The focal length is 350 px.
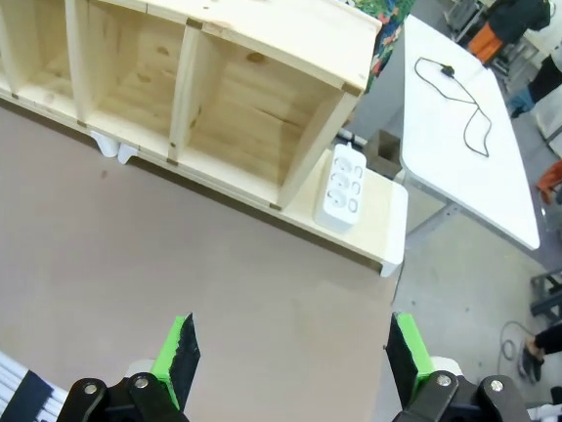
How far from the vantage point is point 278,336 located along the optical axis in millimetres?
547

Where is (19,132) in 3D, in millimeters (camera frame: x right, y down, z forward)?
(-525, -163, 559)

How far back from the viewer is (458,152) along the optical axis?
3.377 ft

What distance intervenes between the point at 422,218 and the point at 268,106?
1.728m

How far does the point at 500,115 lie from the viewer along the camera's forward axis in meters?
1.347

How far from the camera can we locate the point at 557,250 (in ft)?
8.695

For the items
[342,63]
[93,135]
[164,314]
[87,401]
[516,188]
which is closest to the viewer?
[87,401]

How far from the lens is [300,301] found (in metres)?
0.590

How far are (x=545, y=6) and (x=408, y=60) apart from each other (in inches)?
106.32

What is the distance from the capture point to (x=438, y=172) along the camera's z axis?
928 millimetres

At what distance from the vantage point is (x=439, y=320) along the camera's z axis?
177.8 centimetres

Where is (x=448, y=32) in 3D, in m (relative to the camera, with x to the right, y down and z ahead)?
(2.431, -2.645, 4.323)

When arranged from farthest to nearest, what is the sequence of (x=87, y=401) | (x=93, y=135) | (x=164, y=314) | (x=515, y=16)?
(x=515, y=16), (x=93, y=135), (x=164, y=314), (x=87, y=401)

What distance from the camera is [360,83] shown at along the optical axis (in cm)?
37.0

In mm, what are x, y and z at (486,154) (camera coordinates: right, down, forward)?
(726, -206, 1096)

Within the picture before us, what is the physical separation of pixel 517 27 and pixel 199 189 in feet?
11.791

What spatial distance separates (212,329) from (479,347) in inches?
75.61

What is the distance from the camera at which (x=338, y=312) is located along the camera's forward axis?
1.974 ft

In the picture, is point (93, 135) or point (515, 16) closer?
point (93, 135)

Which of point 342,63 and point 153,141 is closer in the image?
point 342,63

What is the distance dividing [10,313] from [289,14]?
591 mm

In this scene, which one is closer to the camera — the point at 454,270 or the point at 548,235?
the point at 454,270

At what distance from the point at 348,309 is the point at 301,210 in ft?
0.646
